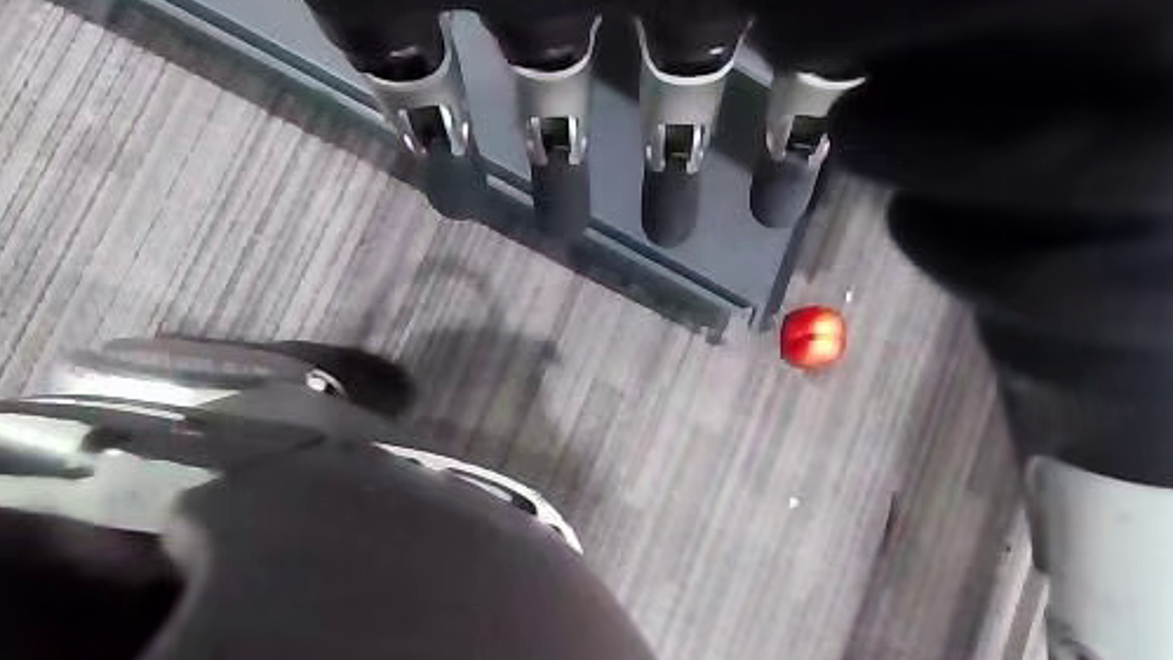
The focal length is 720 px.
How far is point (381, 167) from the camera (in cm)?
55.5
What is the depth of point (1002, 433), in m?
0.79
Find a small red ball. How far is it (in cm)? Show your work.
Location: (812, 330)
Edge pixels: (781, 338), (845, 338)
Span in pixels = 845 - 781 = 64 px
Physical span: about 5.7 cm
Depth = focal length * physical span / span in pixels = 720 * 5.7 / 64 = 64.1 cm
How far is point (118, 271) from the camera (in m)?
0.49
